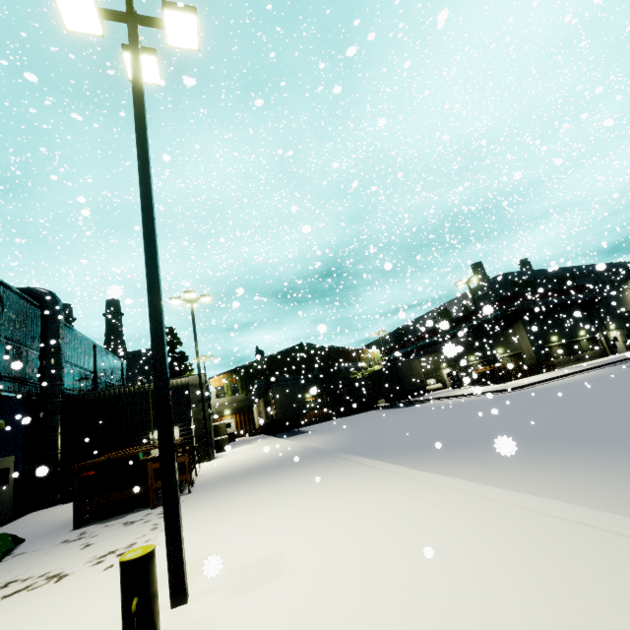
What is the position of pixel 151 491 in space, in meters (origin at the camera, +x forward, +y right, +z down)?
(9.64, -5.02, 5.41)

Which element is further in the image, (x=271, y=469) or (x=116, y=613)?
(x=271, y=469)

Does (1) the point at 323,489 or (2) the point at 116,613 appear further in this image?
(1) the point at 323,489

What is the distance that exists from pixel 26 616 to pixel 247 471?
298 inches

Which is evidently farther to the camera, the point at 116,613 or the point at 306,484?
the point at 306,484

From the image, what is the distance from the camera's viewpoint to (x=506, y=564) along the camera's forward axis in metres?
3.05

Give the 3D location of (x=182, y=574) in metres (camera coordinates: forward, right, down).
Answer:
(3.69, -1.55, 3.03)

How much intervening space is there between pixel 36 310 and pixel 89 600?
18.1 m

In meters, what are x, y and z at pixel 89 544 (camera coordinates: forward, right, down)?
(7.33, -5.26, 5.35)

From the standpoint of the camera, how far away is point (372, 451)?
38.3 feet

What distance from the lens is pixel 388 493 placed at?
5.82 m

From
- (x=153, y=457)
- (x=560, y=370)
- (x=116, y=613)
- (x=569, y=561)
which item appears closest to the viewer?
(x=569, y=561)

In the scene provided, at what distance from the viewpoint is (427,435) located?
12.4 m

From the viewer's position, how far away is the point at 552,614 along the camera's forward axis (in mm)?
2348

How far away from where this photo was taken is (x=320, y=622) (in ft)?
9.30

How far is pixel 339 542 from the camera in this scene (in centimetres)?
428

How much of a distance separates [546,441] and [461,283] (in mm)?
24073

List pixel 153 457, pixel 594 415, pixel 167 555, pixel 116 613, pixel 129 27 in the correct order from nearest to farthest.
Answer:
1. pixel 167 555
2. pixel 116 613
3. pixel 129 27
4. pixel 594 415
5. pixel 153 457

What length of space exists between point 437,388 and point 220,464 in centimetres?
3585

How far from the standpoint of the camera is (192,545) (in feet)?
17.6

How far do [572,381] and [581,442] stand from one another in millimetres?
16708

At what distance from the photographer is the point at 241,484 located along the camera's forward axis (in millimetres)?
9516

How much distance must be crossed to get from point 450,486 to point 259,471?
25.0ft
